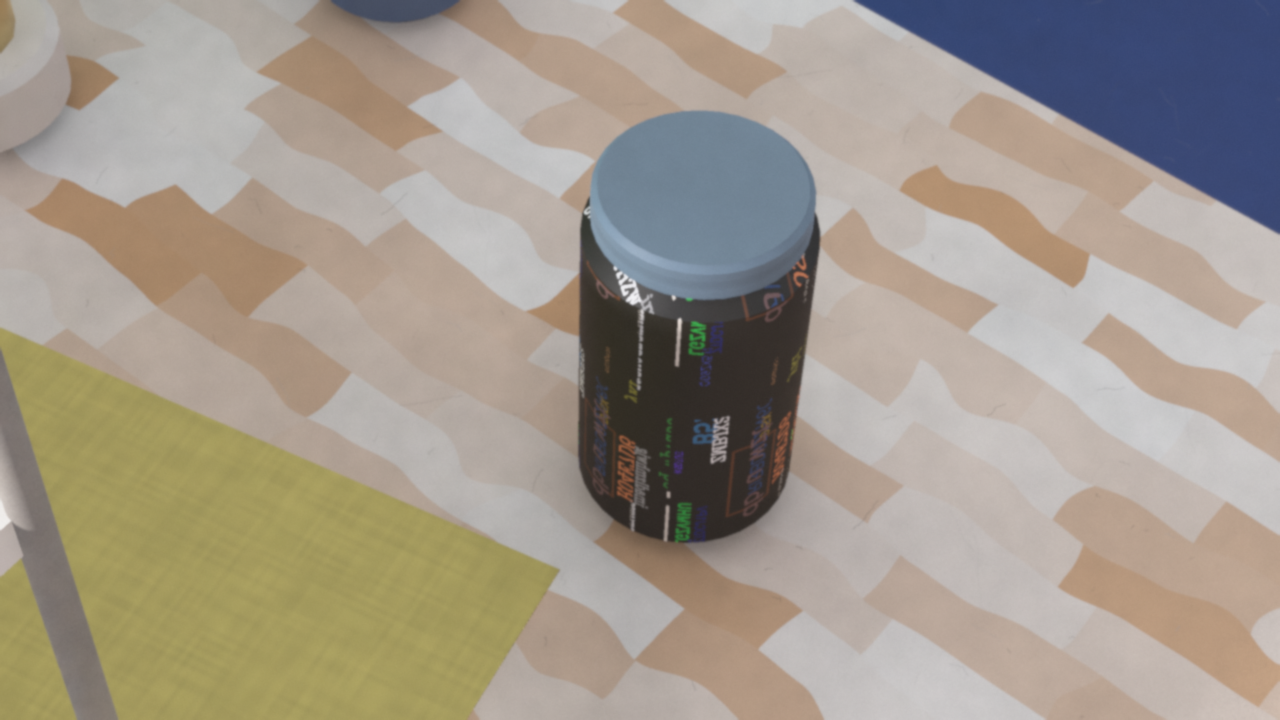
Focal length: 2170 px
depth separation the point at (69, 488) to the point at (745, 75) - 139mm.
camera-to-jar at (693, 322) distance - 640mm.
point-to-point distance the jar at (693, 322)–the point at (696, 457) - 67mm.
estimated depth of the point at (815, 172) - 848mm.
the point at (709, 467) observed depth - 697mm.
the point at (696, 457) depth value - 692mm.
